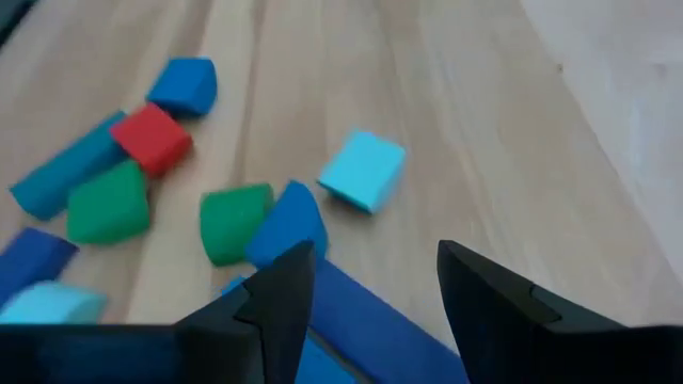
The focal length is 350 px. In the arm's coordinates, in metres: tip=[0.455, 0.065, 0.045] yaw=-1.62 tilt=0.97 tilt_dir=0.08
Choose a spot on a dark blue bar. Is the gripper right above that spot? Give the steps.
Dark blue bar: pixel (367, 326)
Where the gripper would land: (387, 299)
Error right in the picture ≈ -0.007 m
Error up in the picture ≈ -0.014 m
Picture right, in the arm's axes = (cos(yaw), sin(yaw)) = (cos(-1.62), sin(-1.62)) = (-0.049, -0.999)
Picture up, in the arm's axes = (-sin(yaw), cos(yaw)) = (0.999, -0.049)
Move = error right × picture right + error up × picture up = -0.007 × (-0.049, -0.999) + (-0.014) × (0.999, -0.049) = (-0.014, 0.008) m
Goal = tip + move = (0.455, 0.065) + (-0.014, 0.008) = (0.441, 0.073) m
Length of the move = √((-0.014)² + 0.008²) = 0.016 m
Lined up (within 0.02 m)? 0.016 < 0.02, so yes
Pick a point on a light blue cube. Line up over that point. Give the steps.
Light blue cube: pixel (363, 170)
Where the gripper would land: (387, 299)
Error right in the picture ≈ -0.006 m
Error up in the picture ≈ 0.056 m
Picture right, in the arm's axes = (cos(yaw), sin(yaw)) = (cos(-1.62), sin(-1.62)) = (-0.049, -0.999)
Picture up, in the arm's axes = (-sin(yaw), cos(yaw)) = (0.999, -0.049)
Move = error right × picture right + error up × picture up = -0.006 × (-0.049, -0.999) + 0.056 × (0.999, -0.049) = (0.056, 0.003) m
Goal = tip + move = (0.455, 0.065) + (0.056, 0.003) = (0.511, 0.068) m
Length of the move = √(0.056² + 0.003²) = 0.056 m
Lined up before moving (within 0.02 m)? 0.056 ≥ 0.02, so no
